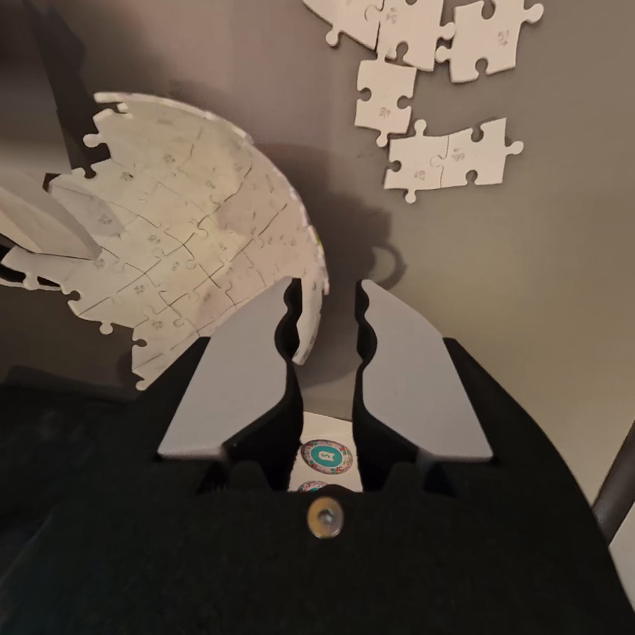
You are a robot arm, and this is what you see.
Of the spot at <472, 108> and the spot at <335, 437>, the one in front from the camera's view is the spot at <472, 108>.
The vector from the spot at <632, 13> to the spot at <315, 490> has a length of 362 mm.
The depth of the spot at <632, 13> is 114 mm.
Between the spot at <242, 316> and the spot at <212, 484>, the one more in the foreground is the spot at <212, 484>.
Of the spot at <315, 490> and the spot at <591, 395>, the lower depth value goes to the spot at <591, 395>.
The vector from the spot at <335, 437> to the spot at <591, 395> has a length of 180 mm.
